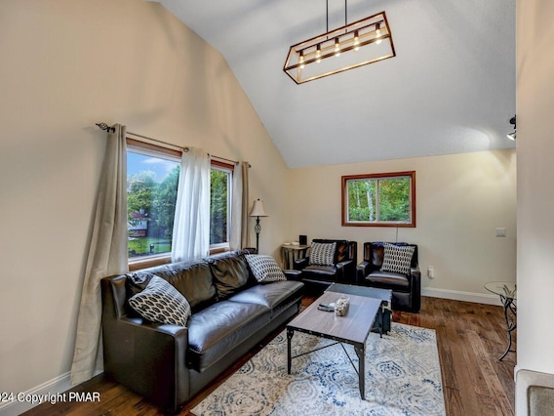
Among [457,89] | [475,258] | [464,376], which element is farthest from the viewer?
[475,258]

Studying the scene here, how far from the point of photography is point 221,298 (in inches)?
109

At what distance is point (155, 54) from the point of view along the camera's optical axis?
8.83 ft

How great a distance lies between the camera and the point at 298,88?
361cm

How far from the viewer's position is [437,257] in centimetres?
392

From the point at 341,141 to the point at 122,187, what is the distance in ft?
10.9

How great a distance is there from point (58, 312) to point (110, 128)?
155 centimetres

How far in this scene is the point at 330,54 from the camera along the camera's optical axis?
217 centimetres

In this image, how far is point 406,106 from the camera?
336 centimetres

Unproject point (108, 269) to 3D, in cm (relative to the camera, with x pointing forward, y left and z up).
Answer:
(221, 143, -52)

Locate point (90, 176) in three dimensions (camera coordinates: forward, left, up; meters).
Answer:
(2.20, 1.58, 0.27)

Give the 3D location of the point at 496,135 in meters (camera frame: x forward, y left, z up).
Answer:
(3.31, -3.10, 1.02)

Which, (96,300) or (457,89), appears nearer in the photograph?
(96,300)

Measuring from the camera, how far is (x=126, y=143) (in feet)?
7.91

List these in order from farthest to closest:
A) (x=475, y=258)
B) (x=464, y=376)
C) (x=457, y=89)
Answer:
(x=475, y=258), (x=457, y=89), (x=464, y=376)

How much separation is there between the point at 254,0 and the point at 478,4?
216cm

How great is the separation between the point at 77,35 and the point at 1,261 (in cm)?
179

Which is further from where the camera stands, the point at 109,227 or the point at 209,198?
the point at 209,198

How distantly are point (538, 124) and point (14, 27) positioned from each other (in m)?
3.49

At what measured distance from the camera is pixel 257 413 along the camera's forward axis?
1.68m

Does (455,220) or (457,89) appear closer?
(457,89)

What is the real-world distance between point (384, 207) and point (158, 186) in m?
3.65

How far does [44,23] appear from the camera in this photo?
192 cm
